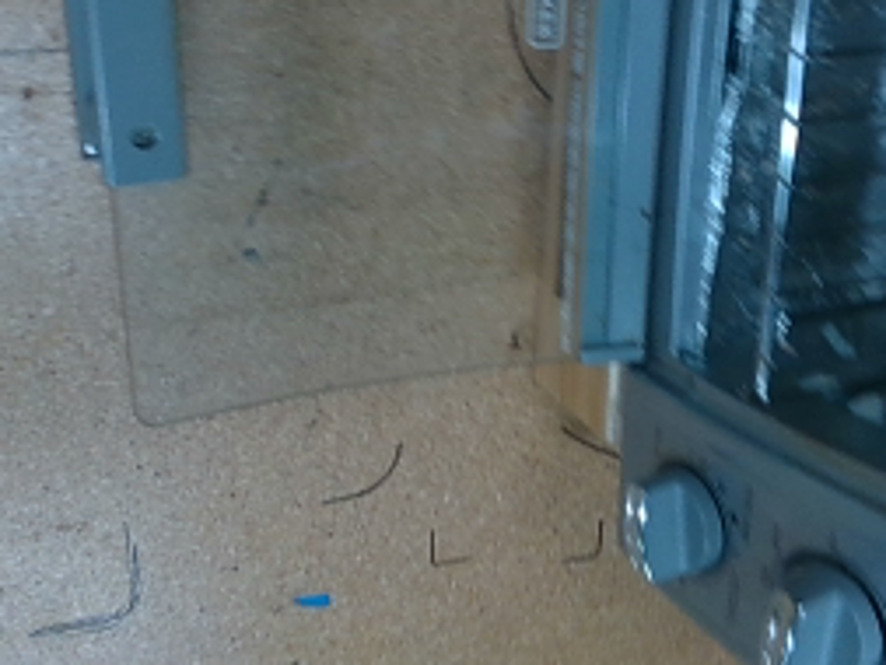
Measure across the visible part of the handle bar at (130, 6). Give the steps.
Physical span ≈ 3.1 cm
Opposite edges: (63, 13), (171, 3)
Span in the image = √((171 - 63)² + (13 - 3)²) = 108 px
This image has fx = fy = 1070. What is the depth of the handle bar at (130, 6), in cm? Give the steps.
Distance = focal length · physical span / span in the image = 1070 · 3.1 / 108 = 30.7 cm
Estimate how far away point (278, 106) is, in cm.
38.0
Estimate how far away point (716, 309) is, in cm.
35.9
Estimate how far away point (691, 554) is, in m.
0.35
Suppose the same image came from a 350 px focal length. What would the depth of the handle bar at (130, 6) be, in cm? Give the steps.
Distance = focal length · physical span / span in the image = 350 · 3.1 / 108 = 10.0 cm
